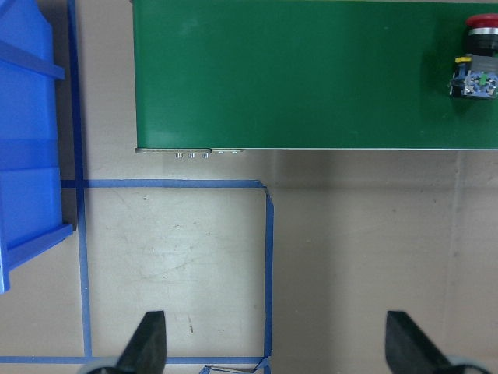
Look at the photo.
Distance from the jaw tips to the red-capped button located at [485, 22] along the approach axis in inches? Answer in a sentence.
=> In the pointing direction, the distance still to close between the jaws and the red-capped button located at [485, 22] is 8.9 inches.
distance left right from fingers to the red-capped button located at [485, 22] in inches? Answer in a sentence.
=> The TCP must translate sideways to align with the red-capped button located at [485, 22], by 8.7 inches to the right.
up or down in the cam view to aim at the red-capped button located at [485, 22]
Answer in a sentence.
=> The gripper, to aim squarely at the red-capped button located at [485, 22], must move in the image up.
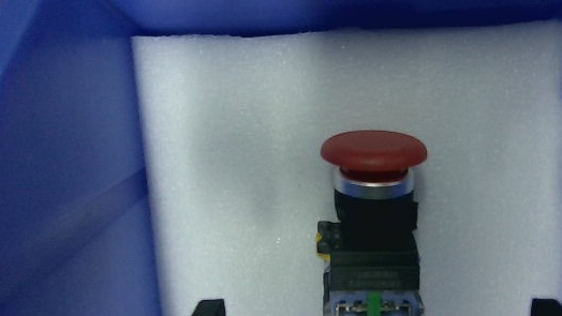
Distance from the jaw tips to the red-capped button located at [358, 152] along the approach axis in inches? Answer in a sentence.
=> In the pointing direction, the distance still to close between the jaws and the red-capped button located at [358, 152] is 0.6 inches.
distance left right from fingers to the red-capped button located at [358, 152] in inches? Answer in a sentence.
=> The TCP must translate sideways to align with the red-capped button located at [358, 152], by 0.3 inches to the left.
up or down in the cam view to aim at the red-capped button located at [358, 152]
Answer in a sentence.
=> The gripper, to aim squarely at the red-capped button located at [358, 152], must move in the image up.
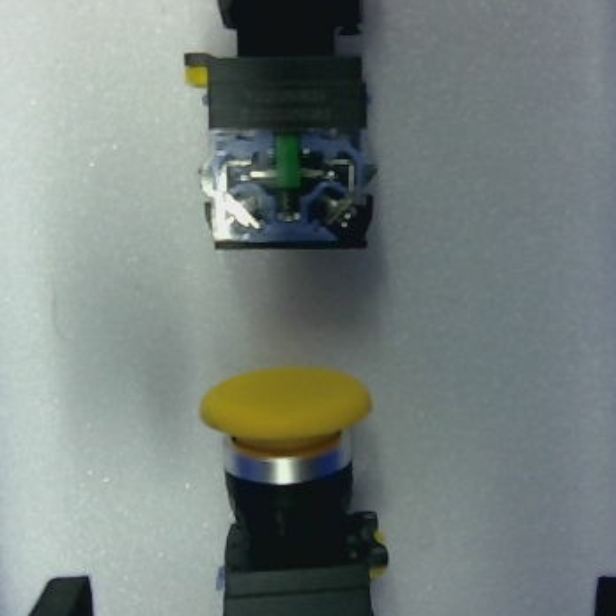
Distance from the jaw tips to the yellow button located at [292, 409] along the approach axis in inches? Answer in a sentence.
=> In the pointing direction, the distance still to close between the jaws and the yellow button located at [292, 409] is 0.8 inches.
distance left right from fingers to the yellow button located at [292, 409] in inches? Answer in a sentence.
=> The TCP must translate sideways to align with the yellow button located at [292, 409], by 0.5 inches to the left.
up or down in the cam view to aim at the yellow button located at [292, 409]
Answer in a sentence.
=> The gripper, to aim squarely at the yellow button located at [292, 409], must move in the image up.
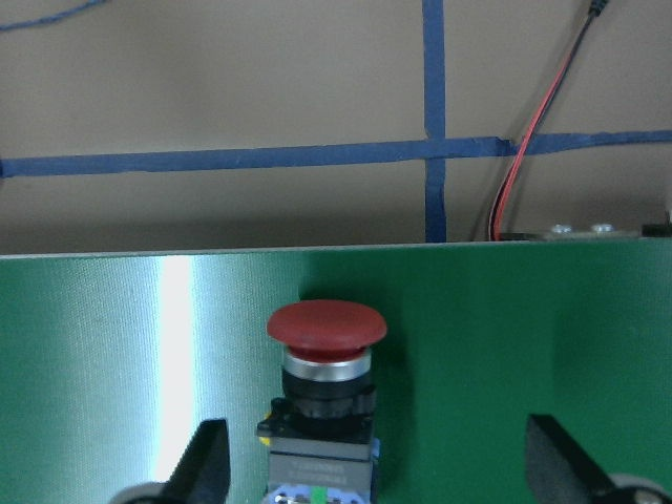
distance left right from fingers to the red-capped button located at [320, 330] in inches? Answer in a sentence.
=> The TCP must translate sideways to align with the red-capped button located at [320, 330], by 0.7 inches to the left.
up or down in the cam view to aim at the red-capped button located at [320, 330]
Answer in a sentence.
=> The gripper, to aim squarely at the red-capped button located at [320, 330], must move in the image up.
